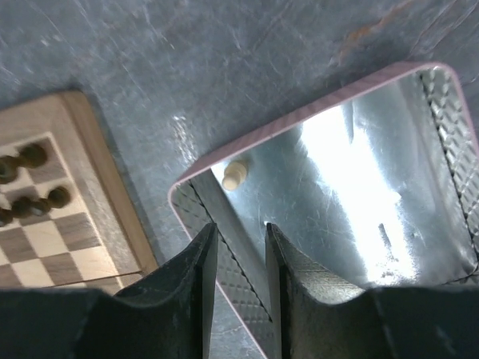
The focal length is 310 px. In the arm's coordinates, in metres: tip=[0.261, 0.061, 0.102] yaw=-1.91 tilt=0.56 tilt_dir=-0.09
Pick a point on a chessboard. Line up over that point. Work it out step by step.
Chessboard: pixel (85, 243)
Spot straight below the gripper: (258, 177)
Error right in the image ~ -0.135 m
Error up in the image ~ -0.053 m
Image right, in the arm's axes = (cos(yaw), sin(yaw)) = (cos(-1.91), sin(-1.91)) = (-0.333, -0.943)
Image up, in the arm's axes = (-sin(yaw), cos(yaw)) = (0.943, -0.333)
Move = error right * image right + error up * image up = -0.135 * (-0.333, -0.943) + (-0.053) * (0.943, -0.333) = (-0.005, 0.145) m
Target = tip + move = (0.261, 0.061) + (-0.005, 0.145) = (0.256, 0.206) m
Distance to move = sqrt((-0.005)**2 + 0.145**2) = 0.145 m
Lined up to begin with (within 0.02 m)? 0.145 >= 0.02, so no
